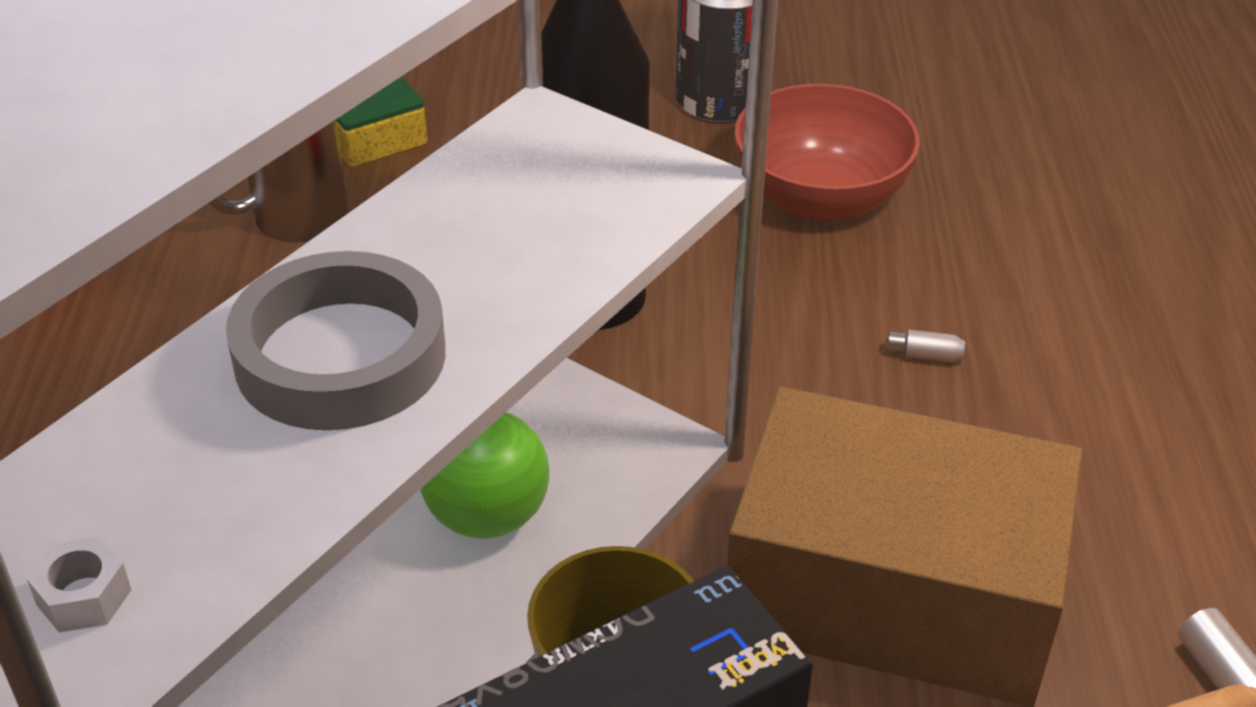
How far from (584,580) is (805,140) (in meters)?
0.53

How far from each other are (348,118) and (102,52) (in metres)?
0.65

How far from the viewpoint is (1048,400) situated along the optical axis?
1.04 metres

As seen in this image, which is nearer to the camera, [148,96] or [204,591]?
[148,96]

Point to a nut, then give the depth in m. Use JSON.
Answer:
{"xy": [73, 569], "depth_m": 0.646}

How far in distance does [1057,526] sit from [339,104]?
47.3cm

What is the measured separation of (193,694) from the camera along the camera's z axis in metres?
0.86

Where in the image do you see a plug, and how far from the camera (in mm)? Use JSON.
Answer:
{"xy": [926, 346], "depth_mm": 1060}

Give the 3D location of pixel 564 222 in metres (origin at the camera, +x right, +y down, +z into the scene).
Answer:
(-0.033, -0.068, 0.829)

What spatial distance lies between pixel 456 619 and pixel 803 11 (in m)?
0.73

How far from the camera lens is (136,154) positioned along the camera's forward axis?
52.0 centimetres

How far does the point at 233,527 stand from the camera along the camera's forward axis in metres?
0.67

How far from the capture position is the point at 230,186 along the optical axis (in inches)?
20.74

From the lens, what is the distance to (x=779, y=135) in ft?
4.03

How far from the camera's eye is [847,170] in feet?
4.01

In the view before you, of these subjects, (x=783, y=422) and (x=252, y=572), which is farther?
(x=783, y=422)

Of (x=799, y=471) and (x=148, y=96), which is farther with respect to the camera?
(x=799, y=471)

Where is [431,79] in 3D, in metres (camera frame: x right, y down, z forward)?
(-0.162, -0.226, 1.325)

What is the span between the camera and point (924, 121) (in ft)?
4.21
